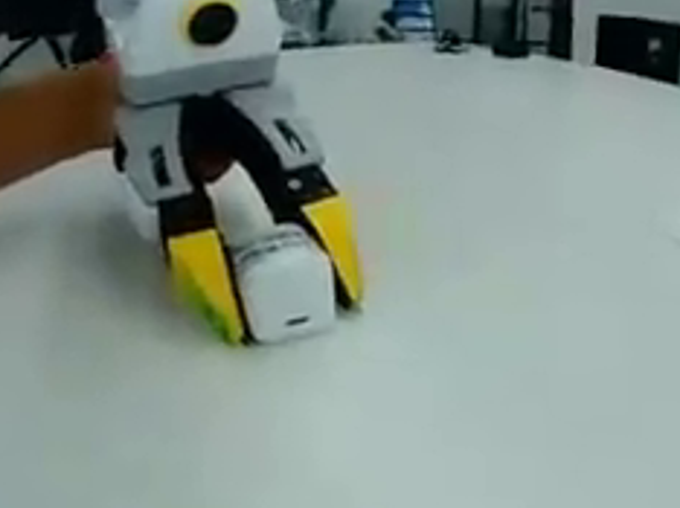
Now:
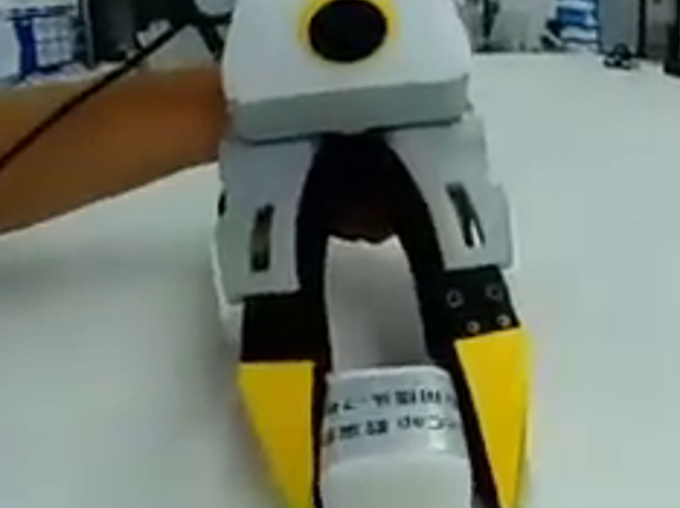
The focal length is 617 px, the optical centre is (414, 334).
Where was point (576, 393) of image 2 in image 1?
[410, 290]
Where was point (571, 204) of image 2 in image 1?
[402, 166]
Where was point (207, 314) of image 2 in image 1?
[107, 269]
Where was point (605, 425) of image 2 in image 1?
[434, 307]
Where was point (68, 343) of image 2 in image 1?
out of view
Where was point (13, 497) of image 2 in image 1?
out of view
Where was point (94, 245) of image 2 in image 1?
out of view
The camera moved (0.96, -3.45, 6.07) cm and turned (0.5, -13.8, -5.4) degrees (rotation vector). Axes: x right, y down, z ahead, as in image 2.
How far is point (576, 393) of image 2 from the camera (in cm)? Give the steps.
Match in image 1: (410, 290)
Lens distortion: small
With the camera's turn undone = (410, 290) rotated by (-0.5, 13.8, 5.4) degrees = (565, 301)
Shift in y = 301 - 393 = -92 px
Pixels from centre = 301 - 334 = -33 px
Depth = (focal length * move down - pixels from centre * move ahead) / shift = (617 * (-3.45) - (-33) * 6.07) / (-92) = (-2128.65 - (-200.31)) / (-92) = -1928.34 / (-92) = 21.0 cm
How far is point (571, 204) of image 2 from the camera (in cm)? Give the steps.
Match in image 1: (402, 166)
Lens distortion: small
With the camera's turn undone = (402, 166) rotated by (-0.5, 13.8, 5.4) degrees = (569, 174)
Shift in y = 174 - 204 = -30 px
Pixels from centre = 174 - 334 = -160 px
Depth = (focal length * move down - pixels from centre * move ahead) / shift = (617 * (-3.45) - (-160) * 6.07) / (-30) = (-2128.65 - (-971.2)) / (-30) = -1157.45 / (-30) = 38.6 cm
